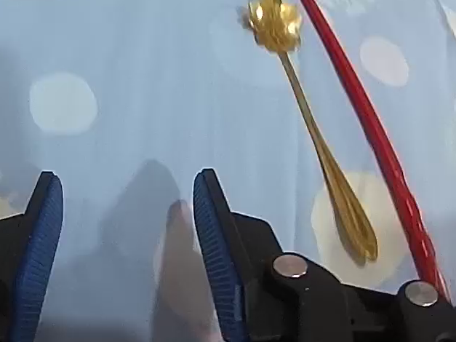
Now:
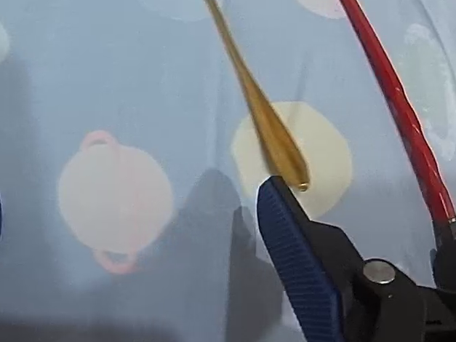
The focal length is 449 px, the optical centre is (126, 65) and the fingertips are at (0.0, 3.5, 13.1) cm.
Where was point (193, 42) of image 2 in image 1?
[272, 111]
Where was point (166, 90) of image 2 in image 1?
[251, 161]
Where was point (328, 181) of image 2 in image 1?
[390, 250]
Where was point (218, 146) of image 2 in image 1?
[298, 220]
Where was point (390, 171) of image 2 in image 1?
[439, 237]
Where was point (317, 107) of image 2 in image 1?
[382, 177]
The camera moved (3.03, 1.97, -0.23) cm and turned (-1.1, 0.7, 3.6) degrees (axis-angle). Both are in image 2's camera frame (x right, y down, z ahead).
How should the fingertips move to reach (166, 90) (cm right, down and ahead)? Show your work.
Match in image 1: (251, 161)
Lens distortion: small
Corrected for the turn = (251, 161) rotated by (1.1, -0.7, -3.6) degrees = (250, 144)
Parallax in x = 250 − 166 = 84 px
Pixels from centre = 250 − 126 = 124 px
Depth = (focal length × move right − pixels from centre × move ahead) ÷ parallax = (449 × 3.03 − 124 × (-0.23)) ÷ 84 = (1360.47 − (-28.52)) ÷ 84 = 1388.99 ÷ 84 = 16.5 cm
Right of the camera = (x − centre x) × depth ÷ focal length = (166 − 126) × 16.5 ÷ 449 = 1.5 cm
Down from the camera = (y − centre y) × depth ÷ focal length = (90 − 65) × 16.5 ÷ 449 = 0.9 cm
From the fingertips = (right, down, depth) − fingertips = (1.5, 0.9, 16.5) − (0.0, 3.5, 13.1) = (1.5, -2.6, 3.4) cm
Between the fingers? no
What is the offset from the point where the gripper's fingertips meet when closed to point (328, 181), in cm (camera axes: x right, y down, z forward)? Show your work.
Match in image 1: (390, 250)
Lens distortion: too large to triangulate
Depth by eye ≈ 14.1 cm
Right of the camera ≈ 7.0 cm
Down from the camera ≈ 4.1 cm
From the fingertips = (right, down, depth) − fingertips = (7.0, 4.1, 14.1) − (0.0, 3.5, 13.1) = (7.0, 0.6, 1.0) cm
Between the fingers? no
